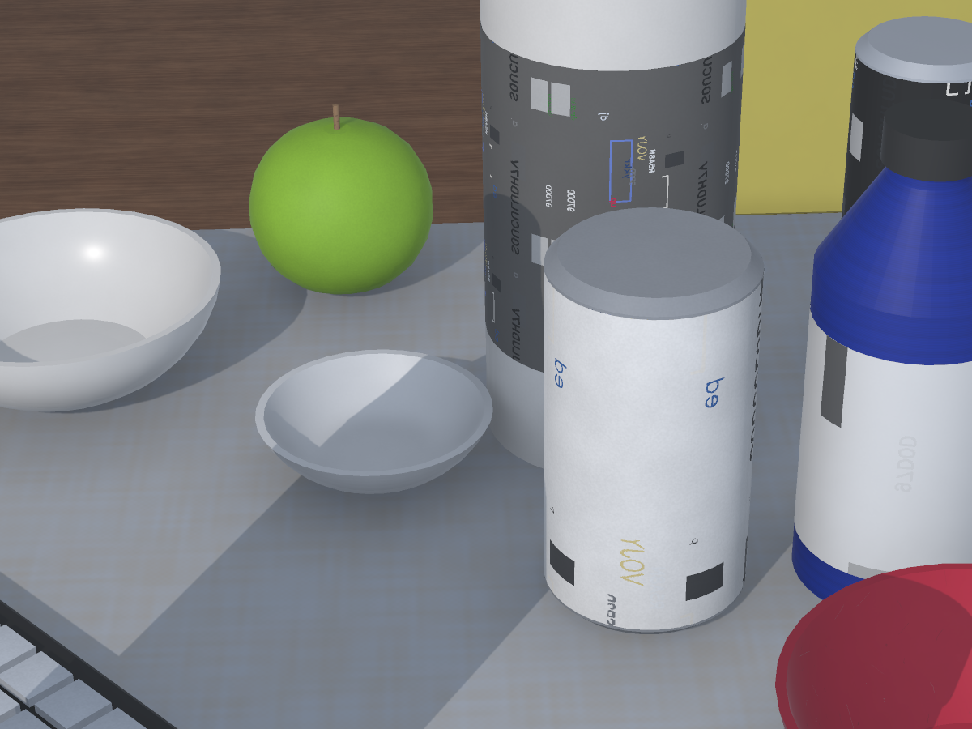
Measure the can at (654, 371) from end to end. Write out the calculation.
Real span ~ 13.3 cm
Opposite edges: (654, 207), (654, 633)
Span in pixels = 633 - 207 = 426 px
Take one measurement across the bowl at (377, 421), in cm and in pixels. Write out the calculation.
Real span ~ 8.2 cm
Opposite edges: (257, 426), (491, 417)
Span in pixels = sqrt((491 - 257)**2 + (426 - 417)**2) = 234 px
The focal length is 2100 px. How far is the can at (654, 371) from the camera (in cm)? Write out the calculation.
Depth = focal length * real span / span in pixels = 2100 * 13.3 / 426 = 65.6 cm
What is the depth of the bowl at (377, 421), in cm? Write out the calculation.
Depth = focal length * real span / span in pixels = 2100 * 8.2 / 234 = 73.6 cm
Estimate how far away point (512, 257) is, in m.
0.716
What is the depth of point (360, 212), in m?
0.819
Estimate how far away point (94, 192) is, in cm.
267.7
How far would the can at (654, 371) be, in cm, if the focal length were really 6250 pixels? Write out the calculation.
Depth = focal length * real span / span in pixels = 6250 * 13.3 / 426 = 195.1 cm
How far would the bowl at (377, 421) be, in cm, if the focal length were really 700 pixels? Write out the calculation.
Depth = focal length * real span / span in pixels = 700 * 8.2 / 234 = 24.5 cm
